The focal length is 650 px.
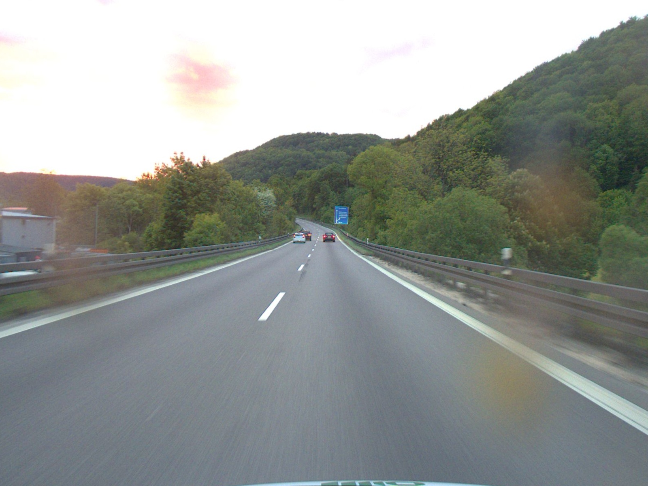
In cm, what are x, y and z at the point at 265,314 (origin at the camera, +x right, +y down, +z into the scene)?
(-116, 136, 1307)

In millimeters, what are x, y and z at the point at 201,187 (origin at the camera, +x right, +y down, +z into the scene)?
(-13480, -5833, 72503)

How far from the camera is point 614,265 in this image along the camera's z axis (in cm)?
5637

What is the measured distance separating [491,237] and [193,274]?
4120 centimetres

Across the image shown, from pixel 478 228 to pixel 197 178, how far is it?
99.9 feet

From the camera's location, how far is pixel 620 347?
31.7ft

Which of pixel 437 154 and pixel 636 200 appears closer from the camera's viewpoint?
pixel 636 200

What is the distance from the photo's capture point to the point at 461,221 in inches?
2402

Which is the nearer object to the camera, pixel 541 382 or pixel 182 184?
pixel 541 382

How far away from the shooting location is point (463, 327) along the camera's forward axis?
1160 centimetres

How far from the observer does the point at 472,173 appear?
72.6m

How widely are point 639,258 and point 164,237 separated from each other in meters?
47.2

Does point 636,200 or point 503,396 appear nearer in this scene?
point 503,396

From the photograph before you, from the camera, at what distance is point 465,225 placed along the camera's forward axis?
6179 centimetres

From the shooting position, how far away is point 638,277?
5551cm

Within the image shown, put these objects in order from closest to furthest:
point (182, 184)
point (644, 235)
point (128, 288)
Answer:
point (128, 288), point (644, 235), point (182, 184)

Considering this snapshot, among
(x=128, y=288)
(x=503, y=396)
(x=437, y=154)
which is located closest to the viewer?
(x=503, y=396)

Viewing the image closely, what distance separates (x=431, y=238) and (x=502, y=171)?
17.0 meters

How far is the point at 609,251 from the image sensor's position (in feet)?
187

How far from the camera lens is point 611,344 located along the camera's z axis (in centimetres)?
1000

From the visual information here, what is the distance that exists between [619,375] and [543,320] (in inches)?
209

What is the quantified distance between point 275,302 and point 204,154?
61.3 m

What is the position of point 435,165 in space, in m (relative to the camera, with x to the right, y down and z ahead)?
(13.53, -8.95, 78.96)
